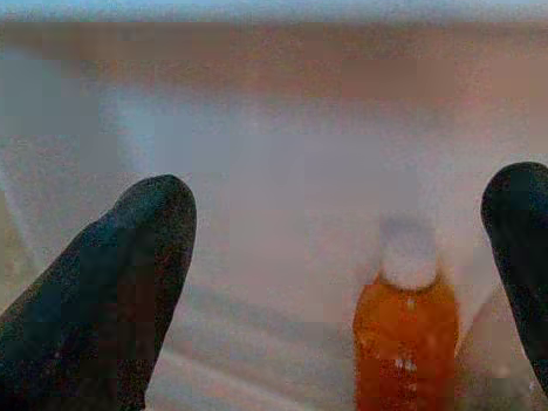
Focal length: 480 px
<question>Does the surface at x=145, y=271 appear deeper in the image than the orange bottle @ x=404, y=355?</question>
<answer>No.</answer>
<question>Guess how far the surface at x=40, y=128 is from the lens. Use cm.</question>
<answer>Roughly 28.9 centimeters from the viewpoint.</answer>
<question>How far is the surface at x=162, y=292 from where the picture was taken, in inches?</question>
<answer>3.3 inches, roughly.</answer>
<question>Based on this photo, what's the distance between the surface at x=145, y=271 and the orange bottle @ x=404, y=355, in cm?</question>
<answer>Approximately 18.6 centimeters.</answer>
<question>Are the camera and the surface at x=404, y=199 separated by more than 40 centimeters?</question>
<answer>No.</answer>
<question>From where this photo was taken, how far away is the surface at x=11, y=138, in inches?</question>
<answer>Its depth is about 11.0 inches.</answer>
